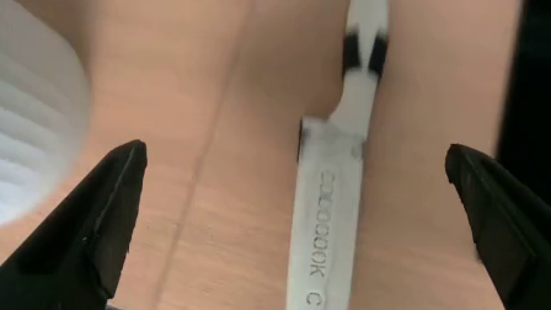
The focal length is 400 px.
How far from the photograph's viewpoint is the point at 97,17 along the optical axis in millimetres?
330

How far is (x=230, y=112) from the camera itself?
0.997ft

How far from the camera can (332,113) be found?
0.284 meters

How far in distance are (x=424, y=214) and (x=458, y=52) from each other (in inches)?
4.97

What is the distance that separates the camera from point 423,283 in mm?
267

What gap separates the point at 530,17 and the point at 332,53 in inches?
5.97

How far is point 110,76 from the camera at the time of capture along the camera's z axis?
31.7cm

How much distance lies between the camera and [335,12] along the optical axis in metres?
0.319

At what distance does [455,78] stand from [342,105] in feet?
0.301

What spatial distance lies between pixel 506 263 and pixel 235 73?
0.822 ft

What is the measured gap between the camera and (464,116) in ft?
0.962

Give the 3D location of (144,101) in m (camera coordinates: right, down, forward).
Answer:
(-0.101, -0.041, 0.310)

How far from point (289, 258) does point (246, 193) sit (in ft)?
0.181

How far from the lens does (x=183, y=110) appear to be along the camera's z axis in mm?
306

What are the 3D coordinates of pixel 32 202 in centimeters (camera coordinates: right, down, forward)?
(-17.0, 3.3, 27.8)

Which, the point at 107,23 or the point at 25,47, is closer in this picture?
the point at 25,47

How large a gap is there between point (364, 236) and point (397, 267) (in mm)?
29

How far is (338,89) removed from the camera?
0.304 m

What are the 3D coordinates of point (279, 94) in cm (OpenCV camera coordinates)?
(0.3, -4.6, 30.5)
